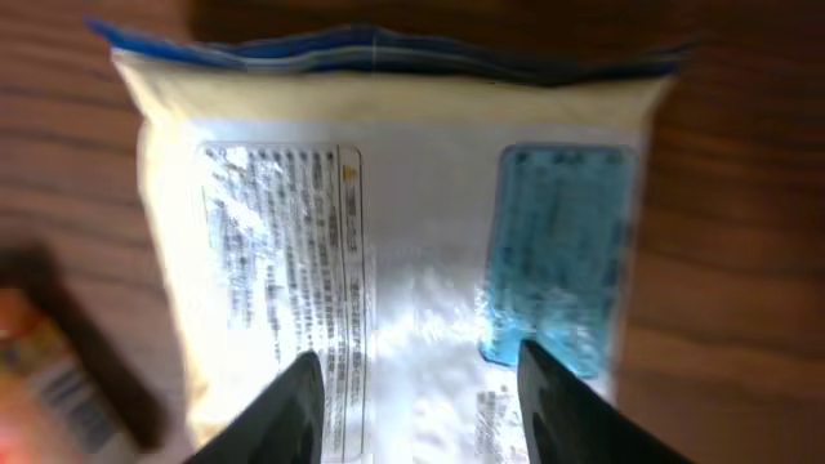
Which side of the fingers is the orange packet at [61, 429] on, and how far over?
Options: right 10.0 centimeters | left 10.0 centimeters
left 10.0 centimeters
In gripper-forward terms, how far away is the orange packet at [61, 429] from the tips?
1.2 centimeters
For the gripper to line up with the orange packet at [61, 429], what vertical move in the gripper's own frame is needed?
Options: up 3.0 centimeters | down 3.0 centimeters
down 3.0 centimeters
